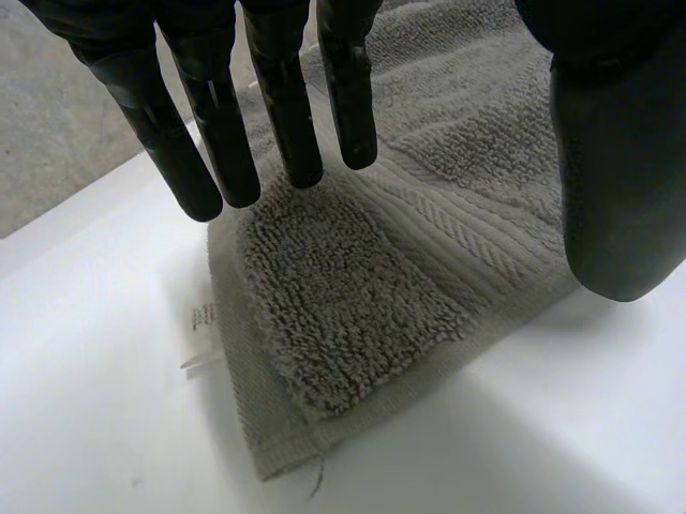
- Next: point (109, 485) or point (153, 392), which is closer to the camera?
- Point (109, 485).
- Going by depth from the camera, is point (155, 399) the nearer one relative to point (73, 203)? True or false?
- True.
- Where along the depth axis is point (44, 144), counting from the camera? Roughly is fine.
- 17 inches.
